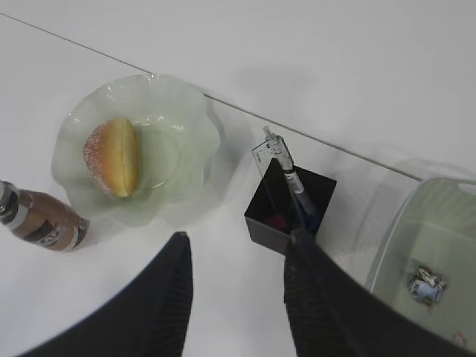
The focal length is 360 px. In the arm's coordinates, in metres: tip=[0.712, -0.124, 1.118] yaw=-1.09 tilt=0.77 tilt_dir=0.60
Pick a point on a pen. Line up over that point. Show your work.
Pen: pixel (286, 165)
Where the gripper would land: (265, 278)
Gap right in the picture ≈ 0.029 m
Gap up in the picture ≈ 0.106 m
Picture right, in the arm's axes = (cos(yaw), sin(yaw)) = (cos(-1.09), sin(-1.09)) = (0.462, -0.887)
Picture up, in the arm's axes = (-sin(yaw), cos(yaw)) = (0.887, 0.462)
Move = gap right · picture right + gap up · picture up = 0.029 · (0.462, -0.887) + 0.106 · (0.887, 0.462) = (0.107, 0.023) m
Goal = tip + move = (0.712, -0.124) + (0.107, 0.023) = (0.819, -0.101) m
Distance to move = √(0.107² + 0.023²) = 0.109 m
Lined up before the move (within 0.02 m)? 0.109 ≥ 0.02, so no
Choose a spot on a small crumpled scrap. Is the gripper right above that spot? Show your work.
Small crumpled scrap: pixel (425, 283)
Where the gripper would land: (265, 278)
Gap right in the picture ≈ 0.175 m
Gap up in the picture ≈ -0.008 m
Picture right, in the arm's axes = (cos(yaw), sin(yaw)) = (cos(-1.09), sin(-1.09)) = (0.462, -0.887)
Picture up, in the arm's axes = (-sin(yaw), cos(yaw)) = (0.887, 0.462)
Move = gap right · picture right + gap up · picture up = 0.175 · (0.462, -0.887) + (-0.008) · (0.887, 0.462) = (0.074, -0.159) m
Goal = tip + move = (0.712, -0.124) + (0.074, -0.159) = (0.786, -0.283) m
Distance to move = √(0.074² + (-0.159)²) = 0.175 m
Lined up (within 0.02 m)? 0.175 ≥ 0.02, so no
